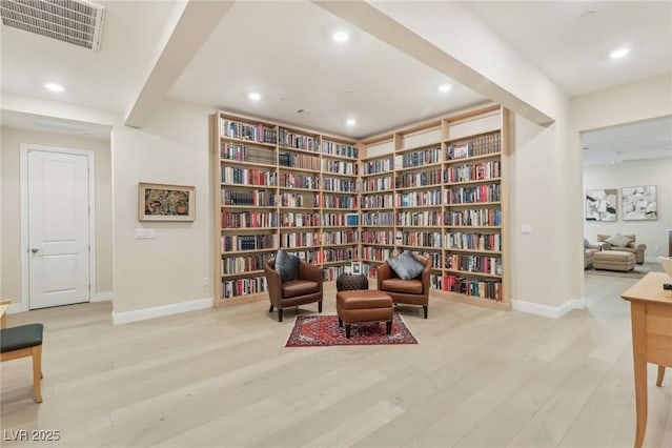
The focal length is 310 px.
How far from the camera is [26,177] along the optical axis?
4714mm

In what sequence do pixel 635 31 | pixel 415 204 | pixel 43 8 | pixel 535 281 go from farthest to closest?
pixel 415 204 → pixel 535 281 → pixel 635 31 → pixel 43 8

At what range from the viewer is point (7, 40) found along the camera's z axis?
2.75m

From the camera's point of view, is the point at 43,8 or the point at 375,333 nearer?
the point at 43,8

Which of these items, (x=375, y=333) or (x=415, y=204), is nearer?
(x=375, y=333)

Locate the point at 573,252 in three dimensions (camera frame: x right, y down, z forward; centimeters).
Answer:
(330, 40, 437)

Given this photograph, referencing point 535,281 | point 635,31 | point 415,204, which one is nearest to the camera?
point 635,31

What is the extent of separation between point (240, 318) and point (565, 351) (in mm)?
3632

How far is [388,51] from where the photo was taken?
311cm

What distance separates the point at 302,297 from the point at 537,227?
325 centimetres

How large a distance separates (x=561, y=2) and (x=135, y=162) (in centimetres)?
484

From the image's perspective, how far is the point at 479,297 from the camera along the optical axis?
4626 millimetres

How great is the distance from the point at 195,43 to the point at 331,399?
109 inches

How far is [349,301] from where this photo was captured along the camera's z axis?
11.3 ft

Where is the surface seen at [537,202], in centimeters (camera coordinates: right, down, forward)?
(267, -28, 415)

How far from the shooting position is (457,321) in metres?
3.91

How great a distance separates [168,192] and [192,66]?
69.8 inches

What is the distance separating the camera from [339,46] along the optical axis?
3035mm

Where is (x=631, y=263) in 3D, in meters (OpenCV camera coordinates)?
(6.80, 0.91, 7.23)

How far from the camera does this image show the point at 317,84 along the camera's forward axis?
390cm

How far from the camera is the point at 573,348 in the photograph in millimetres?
3073

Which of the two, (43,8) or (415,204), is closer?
(43,8)

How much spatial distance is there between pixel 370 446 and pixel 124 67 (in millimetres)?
4042
